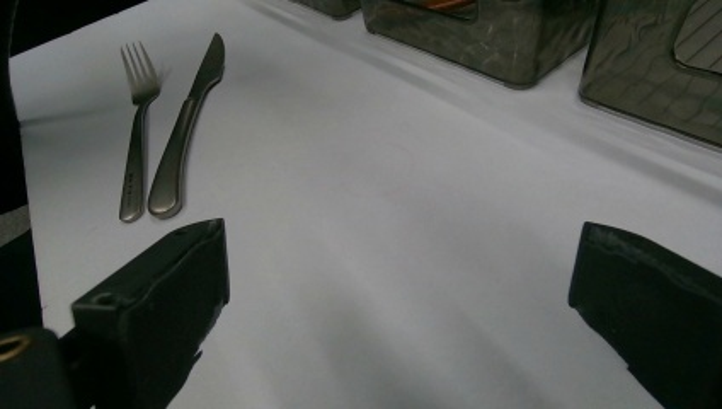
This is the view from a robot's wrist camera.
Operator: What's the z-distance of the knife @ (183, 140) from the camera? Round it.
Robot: About 24 centimeters.
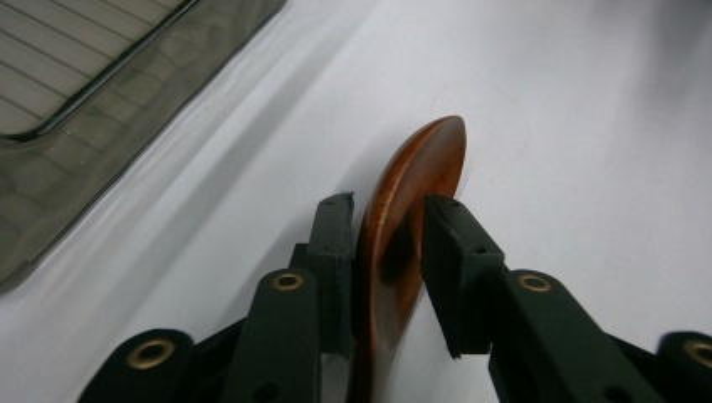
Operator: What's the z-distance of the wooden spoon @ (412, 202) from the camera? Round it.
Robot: About 9 centimeters.
